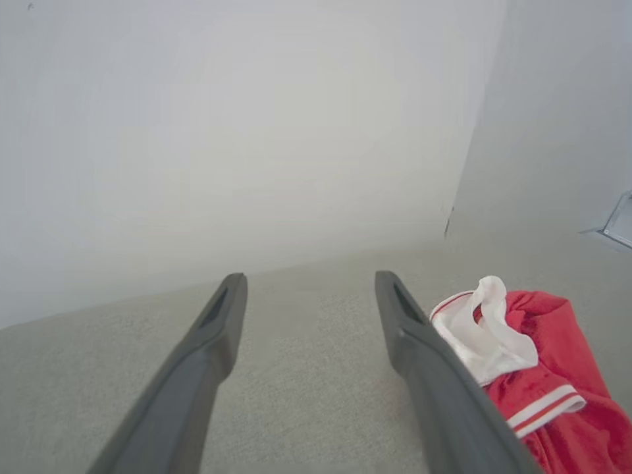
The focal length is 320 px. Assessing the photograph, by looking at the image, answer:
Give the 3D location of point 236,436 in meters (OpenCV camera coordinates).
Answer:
(-0.068, 0.169, 0.275)

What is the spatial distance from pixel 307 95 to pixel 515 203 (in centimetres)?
75.2

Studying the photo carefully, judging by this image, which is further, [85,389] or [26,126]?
[26,126]

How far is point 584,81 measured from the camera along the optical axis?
2.693ft

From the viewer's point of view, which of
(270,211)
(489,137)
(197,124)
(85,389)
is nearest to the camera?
(85,389)

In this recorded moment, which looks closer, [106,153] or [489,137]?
[106,153]

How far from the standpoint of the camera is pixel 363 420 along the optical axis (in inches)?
11.40

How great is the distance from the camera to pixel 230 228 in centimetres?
60.8

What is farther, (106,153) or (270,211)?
(270,211)

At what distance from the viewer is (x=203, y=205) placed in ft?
1.85

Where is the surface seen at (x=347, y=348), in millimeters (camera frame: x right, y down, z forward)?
(34, 122, 357)

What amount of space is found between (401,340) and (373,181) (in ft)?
2.07

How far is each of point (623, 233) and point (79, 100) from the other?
1952mm

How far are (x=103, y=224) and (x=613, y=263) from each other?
867mm

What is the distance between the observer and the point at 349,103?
1.885 ft

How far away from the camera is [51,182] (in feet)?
1.50

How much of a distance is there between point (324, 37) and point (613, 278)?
1.978 ft

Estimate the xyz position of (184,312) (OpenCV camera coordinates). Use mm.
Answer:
(-167, 96, 411)

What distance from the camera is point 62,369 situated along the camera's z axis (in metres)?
0.33

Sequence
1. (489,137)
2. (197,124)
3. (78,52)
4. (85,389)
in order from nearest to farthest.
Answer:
(85,389)
(78,52)
(197,124)
(489,137)

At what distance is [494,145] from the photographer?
0.79m

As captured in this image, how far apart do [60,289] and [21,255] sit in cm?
8.4

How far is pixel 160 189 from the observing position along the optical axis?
0.52 metres
